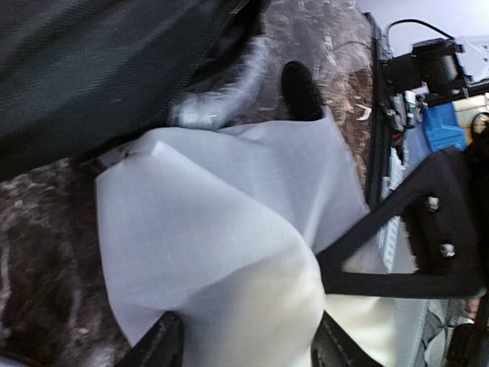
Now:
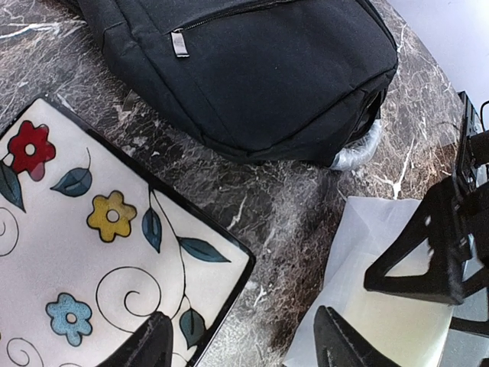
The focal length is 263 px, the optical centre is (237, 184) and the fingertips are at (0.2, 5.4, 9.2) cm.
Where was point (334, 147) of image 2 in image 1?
[162, 93]
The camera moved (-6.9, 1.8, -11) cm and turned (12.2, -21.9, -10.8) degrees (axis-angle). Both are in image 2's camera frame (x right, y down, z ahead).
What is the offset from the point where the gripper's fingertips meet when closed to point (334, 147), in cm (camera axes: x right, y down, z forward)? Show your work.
Same point in image 1: (162, 93)
Lens distortion: too large to triangulate
Depth by eye ≈ 18.9 cm
Right of the camera ≈ 7.3 cm
Down from the camera ≈ -2.8 cm
Offset = (right, down, depth) − fingertips = (7.3, -2.8, 18.9) − (0.2, 5.4, 9.2) = (7.1, -8.2, 9.7) cm
Between the fingers? no
